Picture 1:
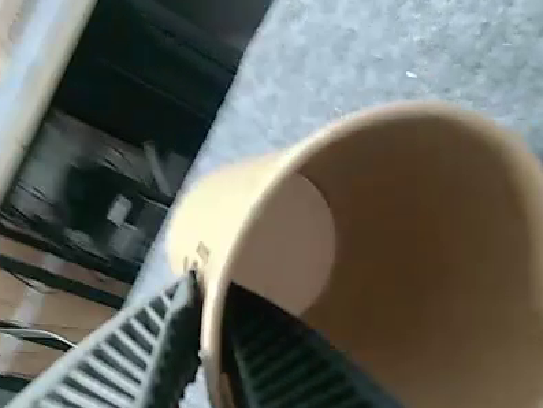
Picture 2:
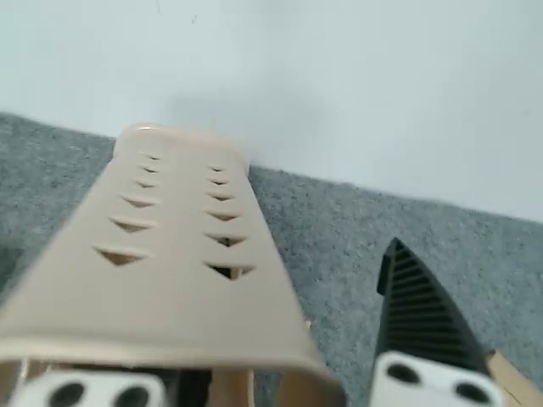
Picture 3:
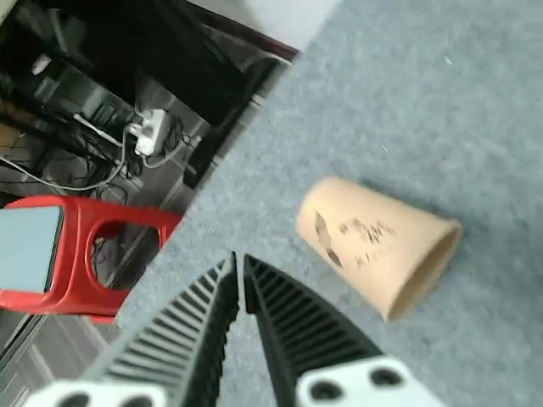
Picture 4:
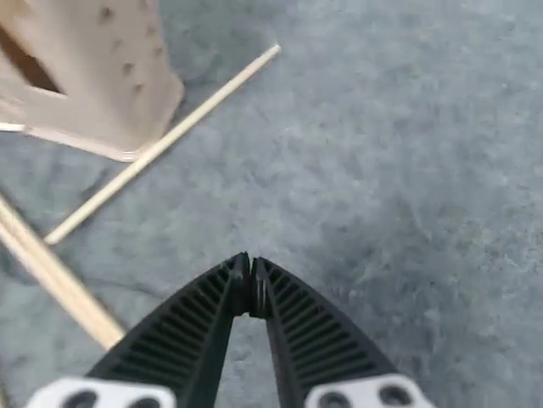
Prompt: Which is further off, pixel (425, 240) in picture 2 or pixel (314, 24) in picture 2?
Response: pixel (425, 240) in picture 2

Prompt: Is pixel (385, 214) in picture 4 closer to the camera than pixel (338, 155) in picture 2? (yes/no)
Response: yes

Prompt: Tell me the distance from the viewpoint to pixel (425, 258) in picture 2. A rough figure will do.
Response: roughly 0.4 meters

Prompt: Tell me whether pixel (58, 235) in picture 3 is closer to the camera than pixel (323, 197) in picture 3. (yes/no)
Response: no

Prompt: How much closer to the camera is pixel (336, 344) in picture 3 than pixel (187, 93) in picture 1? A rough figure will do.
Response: 1.2 meters

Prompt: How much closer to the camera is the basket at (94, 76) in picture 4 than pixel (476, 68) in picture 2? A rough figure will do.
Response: 0.1 meters

